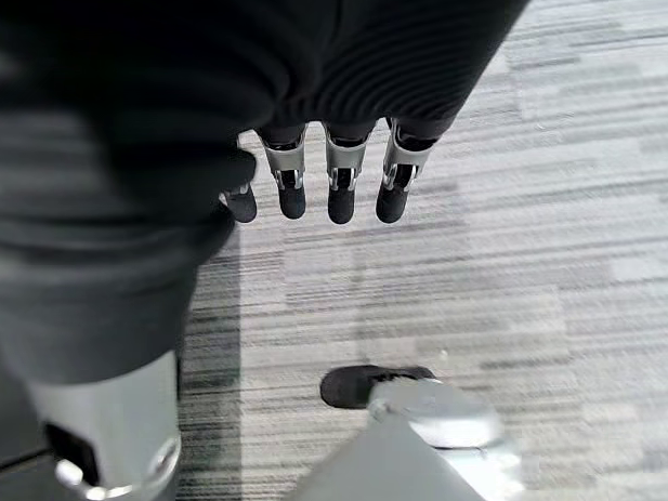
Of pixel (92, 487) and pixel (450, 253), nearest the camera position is pixel (92, 487).
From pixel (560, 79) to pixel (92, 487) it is 0.75 meters.
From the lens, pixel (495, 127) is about 0.59 meters away.
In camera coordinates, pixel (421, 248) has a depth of 0.56 meters.
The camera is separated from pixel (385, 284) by 0.55 meters.
